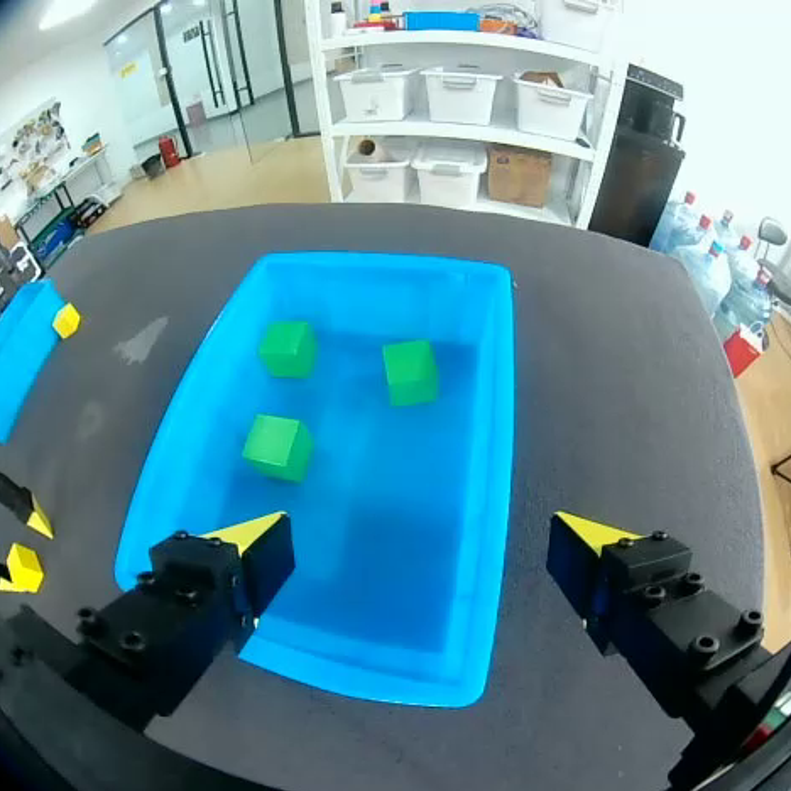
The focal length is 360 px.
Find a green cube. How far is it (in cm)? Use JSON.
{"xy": [409, 362], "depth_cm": 21.4}
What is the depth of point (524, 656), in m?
0.153
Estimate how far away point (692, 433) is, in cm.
22.7
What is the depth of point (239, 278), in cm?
31.5
